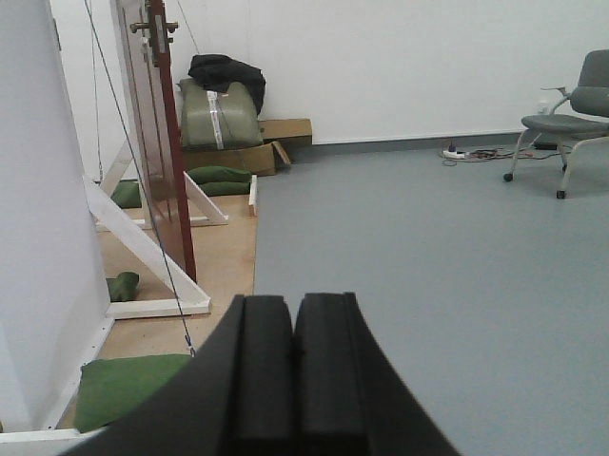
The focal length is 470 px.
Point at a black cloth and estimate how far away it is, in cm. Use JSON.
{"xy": [214, 71], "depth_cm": 364.1}
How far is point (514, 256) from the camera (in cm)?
217.5
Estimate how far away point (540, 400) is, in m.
1.32
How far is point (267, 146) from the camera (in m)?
3.59
